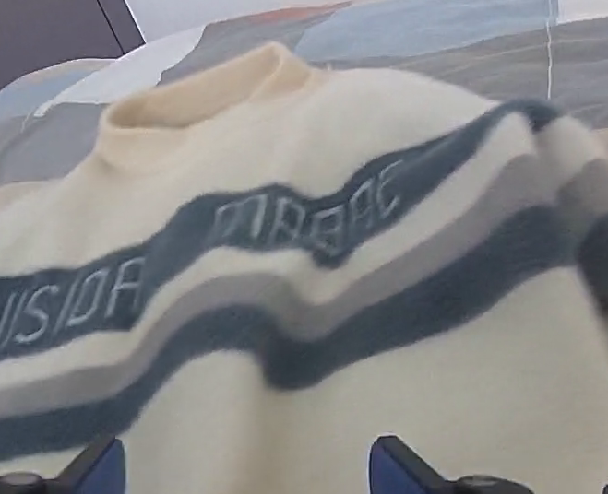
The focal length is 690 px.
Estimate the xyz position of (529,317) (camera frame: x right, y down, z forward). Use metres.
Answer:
(0.084, 0.025, 0.247)

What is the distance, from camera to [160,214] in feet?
1.49

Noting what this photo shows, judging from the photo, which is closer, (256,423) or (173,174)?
(256,423)

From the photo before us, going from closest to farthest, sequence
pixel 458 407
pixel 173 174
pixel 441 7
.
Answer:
pixel 458 407 → pixel 173 174 → pixel 441 7

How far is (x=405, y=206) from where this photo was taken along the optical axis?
1.119 ft

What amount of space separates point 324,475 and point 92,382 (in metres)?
0.15

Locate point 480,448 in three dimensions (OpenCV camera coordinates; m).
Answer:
(0.063, 0.070, 0.229)

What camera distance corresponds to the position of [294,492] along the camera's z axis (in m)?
0.25

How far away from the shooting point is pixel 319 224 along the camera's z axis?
405 millimetres

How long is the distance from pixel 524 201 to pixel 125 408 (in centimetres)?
20.1

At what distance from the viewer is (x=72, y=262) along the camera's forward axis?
1.484ft

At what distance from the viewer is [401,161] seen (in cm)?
38.6

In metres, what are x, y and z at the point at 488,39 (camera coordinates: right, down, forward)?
(0.159, -0.177, 0.555)

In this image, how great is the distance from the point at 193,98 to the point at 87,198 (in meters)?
0.13

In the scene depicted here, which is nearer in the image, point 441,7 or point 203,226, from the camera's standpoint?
point 203,226

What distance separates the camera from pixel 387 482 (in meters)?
0.12

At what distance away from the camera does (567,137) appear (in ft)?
0.97

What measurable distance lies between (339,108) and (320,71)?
103 mm

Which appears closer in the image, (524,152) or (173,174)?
(524,152)

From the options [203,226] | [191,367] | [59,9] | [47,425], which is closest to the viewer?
[191,367]

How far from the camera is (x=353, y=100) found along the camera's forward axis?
1.539ft

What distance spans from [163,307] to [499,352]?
16.9cm

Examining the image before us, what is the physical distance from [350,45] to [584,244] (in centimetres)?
42.4
